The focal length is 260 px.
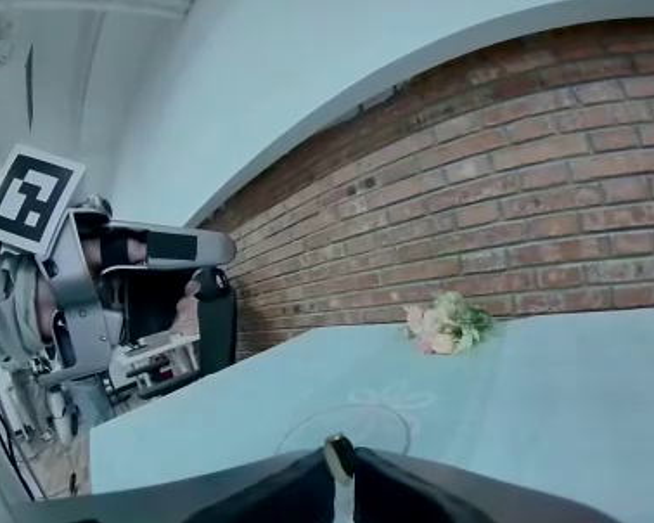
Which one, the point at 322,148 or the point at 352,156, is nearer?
the point at 352,156

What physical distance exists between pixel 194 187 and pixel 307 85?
816mm

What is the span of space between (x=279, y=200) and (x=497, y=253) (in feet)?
2.67

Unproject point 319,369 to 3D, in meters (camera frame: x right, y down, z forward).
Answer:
(-0.019, 0.228, 0.521)

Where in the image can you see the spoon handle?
[338, 458]

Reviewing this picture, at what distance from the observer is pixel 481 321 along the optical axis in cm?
47.8

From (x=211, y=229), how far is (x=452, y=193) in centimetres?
129.0

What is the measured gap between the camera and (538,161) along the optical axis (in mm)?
494

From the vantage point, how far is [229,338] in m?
1.13

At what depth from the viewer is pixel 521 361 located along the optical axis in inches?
12.79

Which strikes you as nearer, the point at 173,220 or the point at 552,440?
the point at 552,440

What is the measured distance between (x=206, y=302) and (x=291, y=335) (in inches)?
20.74

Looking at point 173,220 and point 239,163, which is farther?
point 173,220

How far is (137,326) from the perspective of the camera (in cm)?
18.6

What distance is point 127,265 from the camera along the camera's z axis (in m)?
0.16

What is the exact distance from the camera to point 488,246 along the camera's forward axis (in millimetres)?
585

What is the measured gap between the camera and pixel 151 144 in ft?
5.69

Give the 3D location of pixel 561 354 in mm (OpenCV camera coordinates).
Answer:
(373, 129, 303)
